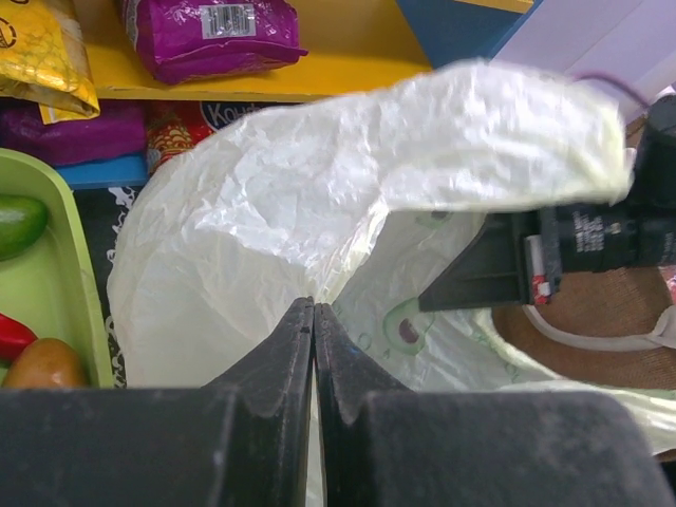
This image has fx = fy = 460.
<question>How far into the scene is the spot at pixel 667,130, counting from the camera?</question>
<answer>283 mm</answer>
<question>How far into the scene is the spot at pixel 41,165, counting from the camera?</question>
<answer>367 mm</answer>
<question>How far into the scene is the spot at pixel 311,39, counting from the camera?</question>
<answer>491 mm</answer>
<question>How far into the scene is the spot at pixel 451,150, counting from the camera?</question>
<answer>178 mm</answer>
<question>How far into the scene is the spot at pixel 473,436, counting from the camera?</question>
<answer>31 mm</answer>
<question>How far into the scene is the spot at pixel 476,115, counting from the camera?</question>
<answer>182 mm</answer>
